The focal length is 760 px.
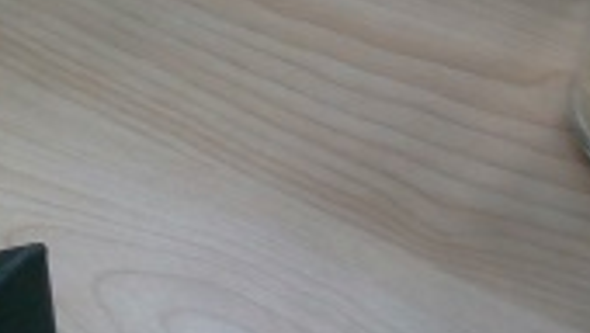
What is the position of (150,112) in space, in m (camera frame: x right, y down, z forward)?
(-0.042, -0.016, 0.230)

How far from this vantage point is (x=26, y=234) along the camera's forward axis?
0.202 metres

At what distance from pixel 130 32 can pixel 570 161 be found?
0.477 ft

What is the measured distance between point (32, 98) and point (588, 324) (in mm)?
172

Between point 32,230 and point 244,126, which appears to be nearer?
point 32,230

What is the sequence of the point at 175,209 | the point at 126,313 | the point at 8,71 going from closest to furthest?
the point at 126,313 → the point at 175,209 → the point at 8,71

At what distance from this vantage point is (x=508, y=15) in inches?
9.77

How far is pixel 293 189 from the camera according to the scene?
0.206m

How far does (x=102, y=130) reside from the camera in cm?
22.6

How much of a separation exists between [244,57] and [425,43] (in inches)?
2.26

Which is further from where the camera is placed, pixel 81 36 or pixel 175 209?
pixel 81 36

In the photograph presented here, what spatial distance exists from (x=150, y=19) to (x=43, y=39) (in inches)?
1.38

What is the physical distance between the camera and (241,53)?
0.802 feet

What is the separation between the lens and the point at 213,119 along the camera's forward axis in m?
0.226

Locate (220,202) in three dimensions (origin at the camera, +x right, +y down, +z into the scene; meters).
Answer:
(-0.020, 0.010, 0.205)

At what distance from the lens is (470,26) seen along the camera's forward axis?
24.6cm

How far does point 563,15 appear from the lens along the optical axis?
0.812ft

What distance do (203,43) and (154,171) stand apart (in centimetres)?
5.5

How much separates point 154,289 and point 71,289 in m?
0.021

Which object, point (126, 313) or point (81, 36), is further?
point (81, 36)

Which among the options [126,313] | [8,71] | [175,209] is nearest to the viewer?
[126,313]

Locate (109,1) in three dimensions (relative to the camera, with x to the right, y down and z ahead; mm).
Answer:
(-62, -56, 267)

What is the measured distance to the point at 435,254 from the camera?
7.43 inches
